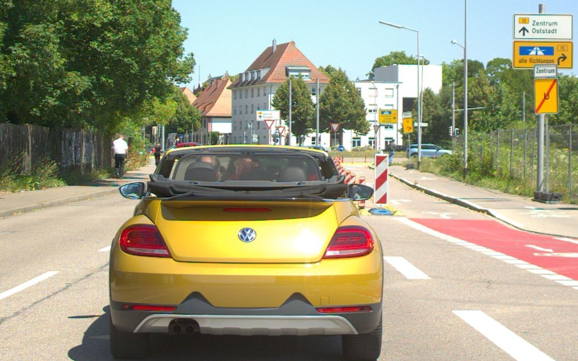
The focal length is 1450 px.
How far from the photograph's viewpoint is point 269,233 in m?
8.68

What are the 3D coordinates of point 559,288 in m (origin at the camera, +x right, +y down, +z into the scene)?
(2.92, 1.16, 15.70)

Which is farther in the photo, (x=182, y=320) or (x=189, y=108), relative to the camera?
(x=189, y=108)

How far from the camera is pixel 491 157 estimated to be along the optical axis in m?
61.8

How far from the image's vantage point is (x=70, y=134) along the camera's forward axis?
4959 cm

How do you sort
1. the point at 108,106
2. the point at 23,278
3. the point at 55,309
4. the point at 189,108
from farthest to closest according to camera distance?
1. the point at 189,108
2. the point at 108,106
3. the point at 23,278
4. the point at 55,309

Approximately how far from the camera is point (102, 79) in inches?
1811

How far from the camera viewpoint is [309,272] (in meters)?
8.56

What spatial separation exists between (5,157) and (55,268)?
77.2 ft

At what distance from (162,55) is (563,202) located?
1499 cm

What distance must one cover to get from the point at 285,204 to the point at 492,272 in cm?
891

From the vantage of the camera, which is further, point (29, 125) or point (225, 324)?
point (29, 125)

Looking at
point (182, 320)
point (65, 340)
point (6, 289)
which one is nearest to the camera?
point (182, 320)

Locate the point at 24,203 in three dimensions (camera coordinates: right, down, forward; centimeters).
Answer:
(-639, 55, 3478)

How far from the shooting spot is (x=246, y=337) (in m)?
8.46

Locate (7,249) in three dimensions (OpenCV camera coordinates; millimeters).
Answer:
(-4044, 991, 20711)

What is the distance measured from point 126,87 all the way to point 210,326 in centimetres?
3832

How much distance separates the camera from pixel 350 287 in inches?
336

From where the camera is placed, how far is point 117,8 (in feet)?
135

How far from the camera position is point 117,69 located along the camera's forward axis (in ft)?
155

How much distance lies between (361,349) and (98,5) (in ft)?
106

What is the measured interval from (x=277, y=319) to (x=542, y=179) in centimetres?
3698

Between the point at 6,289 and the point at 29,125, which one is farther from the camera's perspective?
the point at 29,125
